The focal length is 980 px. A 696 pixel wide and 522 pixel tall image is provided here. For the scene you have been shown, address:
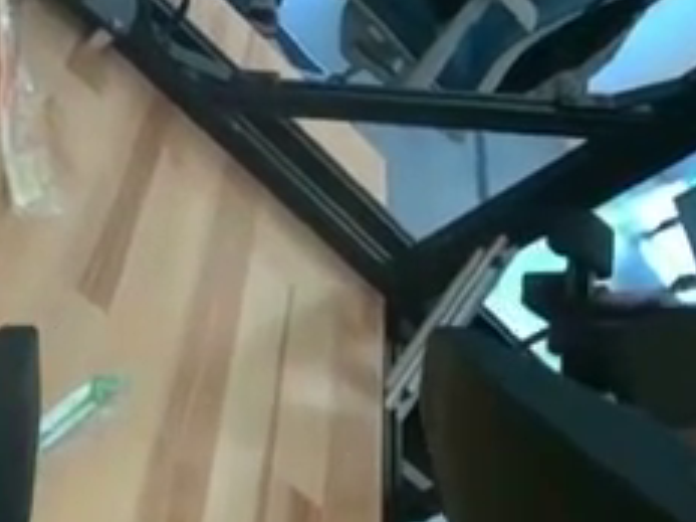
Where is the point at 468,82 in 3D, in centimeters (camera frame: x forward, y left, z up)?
(229.4, -26.6, 40.9)

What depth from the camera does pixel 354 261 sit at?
2.540ft

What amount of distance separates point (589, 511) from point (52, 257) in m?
0.463

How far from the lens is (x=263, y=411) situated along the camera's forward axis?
1.955 feet

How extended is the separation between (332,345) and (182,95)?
8.09 inches

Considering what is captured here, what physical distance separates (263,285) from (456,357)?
566 millimetres

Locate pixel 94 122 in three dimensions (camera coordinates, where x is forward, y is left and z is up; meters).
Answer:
(0.596, 0.159, 0.087)

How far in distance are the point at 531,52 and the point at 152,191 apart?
1864 millimetres

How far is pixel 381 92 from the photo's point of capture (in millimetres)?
688

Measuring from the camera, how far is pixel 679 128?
0.683 metres

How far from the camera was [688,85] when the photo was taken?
2.200 ft

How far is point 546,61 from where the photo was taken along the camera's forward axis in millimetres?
2368

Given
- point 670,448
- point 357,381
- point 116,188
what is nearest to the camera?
point 670,448

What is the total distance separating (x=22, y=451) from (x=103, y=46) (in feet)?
1.920

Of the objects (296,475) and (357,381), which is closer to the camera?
(296,475)

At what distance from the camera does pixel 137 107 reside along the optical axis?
2.116 ft

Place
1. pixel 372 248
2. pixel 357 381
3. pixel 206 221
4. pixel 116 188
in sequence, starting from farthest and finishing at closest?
pixel 372 248
pixel 357 381
pixel 206 221
pixel 116 188

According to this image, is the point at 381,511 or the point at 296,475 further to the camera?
the point at 381,511

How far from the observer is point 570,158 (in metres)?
0.712

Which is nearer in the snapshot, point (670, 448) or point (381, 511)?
point (670, 448)

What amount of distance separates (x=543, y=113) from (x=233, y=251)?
229 millimetres

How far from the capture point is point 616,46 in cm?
240.8

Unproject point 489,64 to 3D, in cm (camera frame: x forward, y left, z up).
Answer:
(226.2, -30.8, 44.3)
